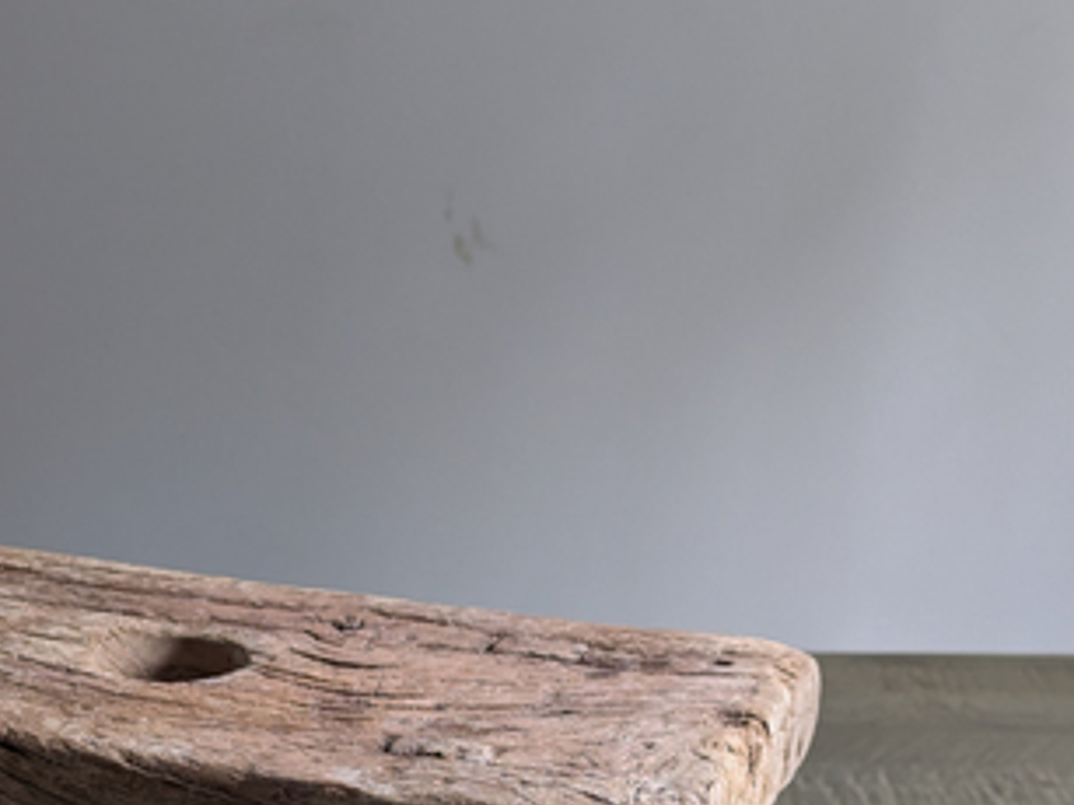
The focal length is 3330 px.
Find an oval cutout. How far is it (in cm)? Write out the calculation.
Position in the image: (173, 656)
Opposite edges: (96, 656), (250, 659)
Span in pixels = √((250 - 96)² + (659 - 656)²) = 154 px
True span ≈ 5.2 cm
Distance = focal length × true span / span in pixels = 3330 × 5.2 / 154 = 112.4 cm
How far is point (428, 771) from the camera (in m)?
0.98
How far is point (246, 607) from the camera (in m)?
1.14
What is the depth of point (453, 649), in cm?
110.1
